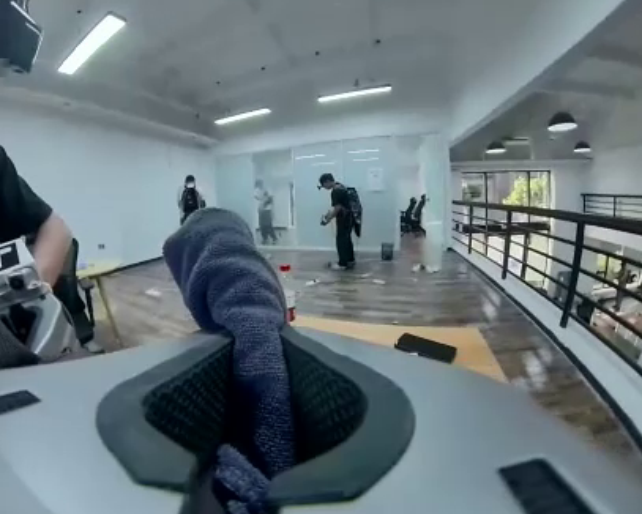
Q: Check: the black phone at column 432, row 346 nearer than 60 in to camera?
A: Yep.
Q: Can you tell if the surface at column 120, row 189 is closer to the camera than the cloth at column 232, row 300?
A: Nope.
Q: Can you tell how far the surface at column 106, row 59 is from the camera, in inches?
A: 76.8 in, roughly.
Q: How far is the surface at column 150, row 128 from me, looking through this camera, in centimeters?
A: Roughly 372.3 cm from the viewpoint.
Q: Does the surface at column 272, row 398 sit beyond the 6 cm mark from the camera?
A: Yep.
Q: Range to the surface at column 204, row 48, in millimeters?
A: The depth is 2531 mm.
